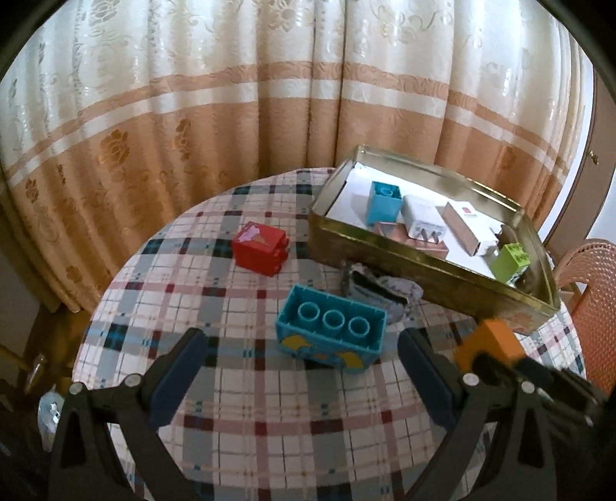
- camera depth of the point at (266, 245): 19.4 cm
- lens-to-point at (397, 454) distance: 10.7 cm
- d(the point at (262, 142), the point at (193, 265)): 27.9 cm
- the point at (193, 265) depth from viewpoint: 20.6 cm
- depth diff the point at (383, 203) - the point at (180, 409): 10.3 cm
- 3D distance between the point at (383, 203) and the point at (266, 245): 12.5 cm
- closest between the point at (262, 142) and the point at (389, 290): the point at (389, 290)
